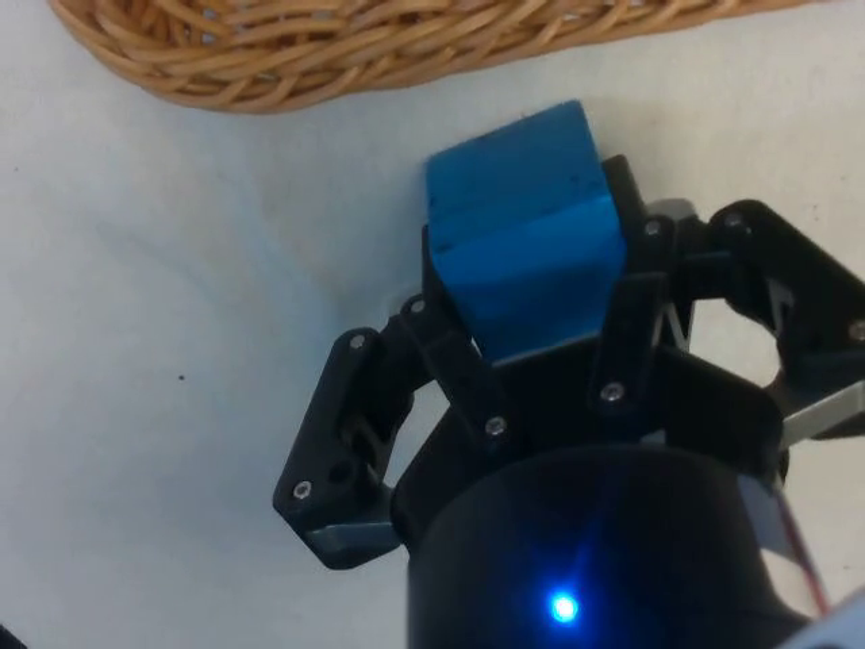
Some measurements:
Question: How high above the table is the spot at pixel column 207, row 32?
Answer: 0.05 m

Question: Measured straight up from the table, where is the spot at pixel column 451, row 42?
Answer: 0.06 m

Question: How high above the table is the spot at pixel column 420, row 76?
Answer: 0.06 m

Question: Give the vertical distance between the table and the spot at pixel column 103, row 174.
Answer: 0.00 m

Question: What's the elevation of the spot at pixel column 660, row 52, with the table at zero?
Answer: 0.00 m

